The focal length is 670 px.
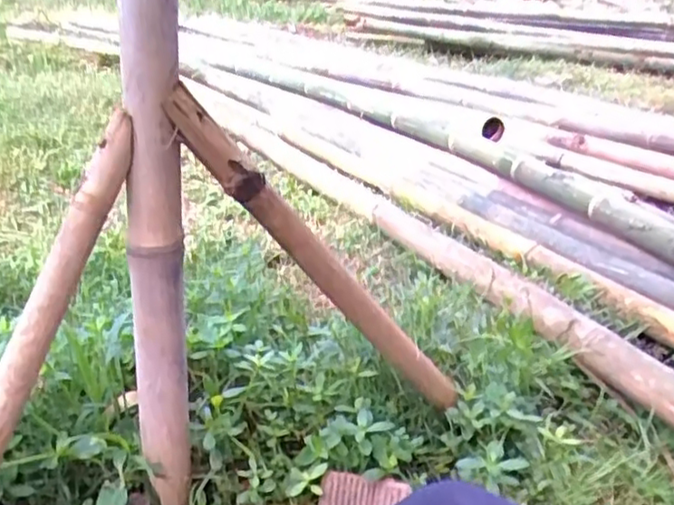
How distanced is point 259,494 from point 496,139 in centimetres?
117.3

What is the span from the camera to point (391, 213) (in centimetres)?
149.6

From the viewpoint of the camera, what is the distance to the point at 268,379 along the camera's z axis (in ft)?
3.050

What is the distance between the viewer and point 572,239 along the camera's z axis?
1.365m

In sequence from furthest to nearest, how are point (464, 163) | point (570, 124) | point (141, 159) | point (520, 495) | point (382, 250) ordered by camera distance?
point (570, 124) → point (464, 163) → point (382, 250) → point (520, 495) → point (141, 159)

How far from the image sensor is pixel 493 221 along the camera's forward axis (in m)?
1.481

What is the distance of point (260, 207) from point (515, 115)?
129.9 cm

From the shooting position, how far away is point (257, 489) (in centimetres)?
80.3

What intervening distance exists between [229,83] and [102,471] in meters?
1.791

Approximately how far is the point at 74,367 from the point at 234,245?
1.884ft

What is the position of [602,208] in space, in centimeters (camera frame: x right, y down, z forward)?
(53.0, -8.8, 136.7)

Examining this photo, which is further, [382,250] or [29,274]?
[382,250]

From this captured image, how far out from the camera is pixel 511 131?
5.783ft

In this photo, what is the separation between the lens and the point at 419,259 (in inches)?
51.68

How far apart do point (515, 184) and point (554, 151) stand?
0.357 meters

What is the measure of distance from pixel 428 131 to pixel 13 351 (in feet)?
4.122

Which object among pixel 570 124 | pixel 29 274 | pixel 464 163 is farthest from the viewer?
pixel 570 124

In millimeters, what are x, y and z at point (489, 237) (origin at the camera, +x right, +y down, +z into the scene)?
(319, -31, 1423)

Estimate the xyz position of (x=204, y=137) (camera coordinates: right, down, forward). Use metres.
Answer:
(-0.132, -0.115, 0.667)

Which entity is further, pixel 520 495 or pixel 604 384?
pixel 604 384

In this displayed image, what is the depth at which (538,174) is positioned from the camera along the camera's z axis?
149.9cm

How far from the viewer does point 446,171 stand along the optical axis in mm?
1602

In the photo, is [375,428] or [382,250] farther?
[382,250]
